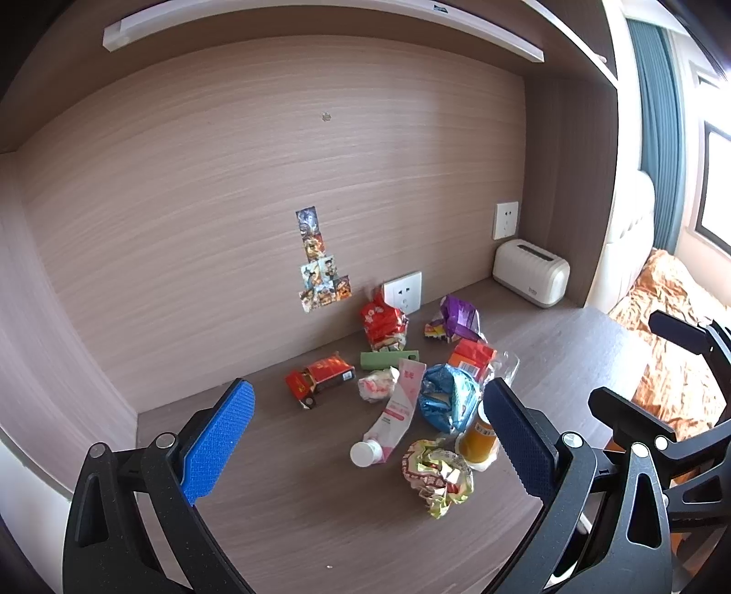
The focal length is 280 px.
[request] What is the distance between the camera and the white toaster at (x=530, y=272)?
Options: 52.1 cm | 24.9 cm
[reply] 52.1 cm
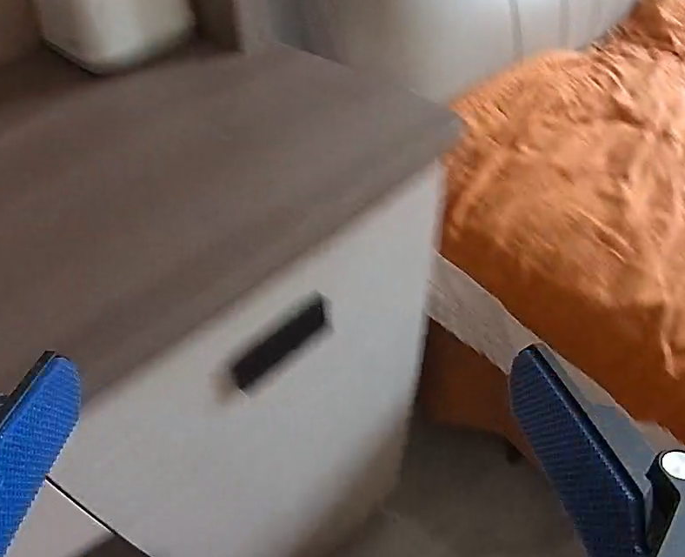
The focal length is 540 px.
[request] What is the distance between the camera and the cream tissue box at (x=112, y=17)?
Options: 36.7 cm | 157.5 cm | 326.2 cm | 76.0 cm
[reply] 36.7 cm
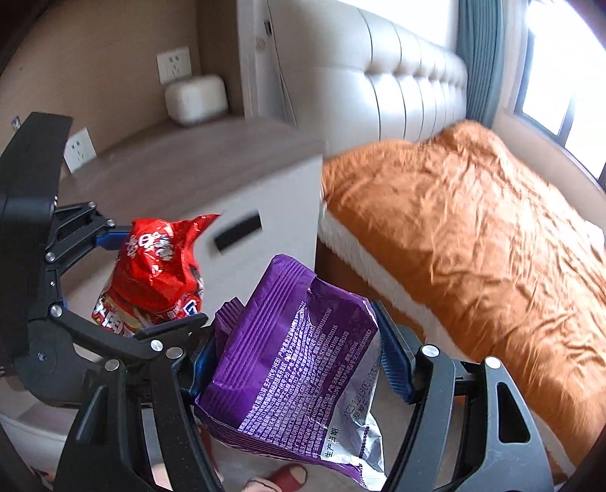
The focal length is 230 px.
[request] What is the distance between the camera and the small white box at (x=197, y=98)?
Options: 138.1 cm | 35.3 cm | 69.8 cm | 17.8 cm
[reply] 35.3 cm
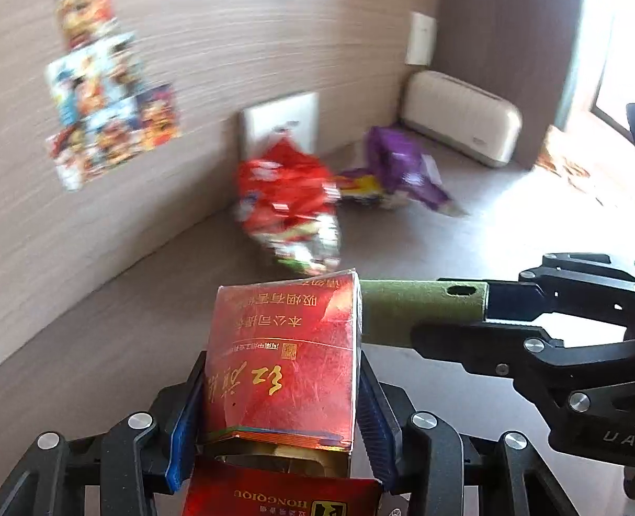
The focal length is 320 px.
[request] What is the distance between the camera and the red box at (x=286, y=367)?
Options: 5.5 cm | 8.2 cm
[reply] 8.2 cm
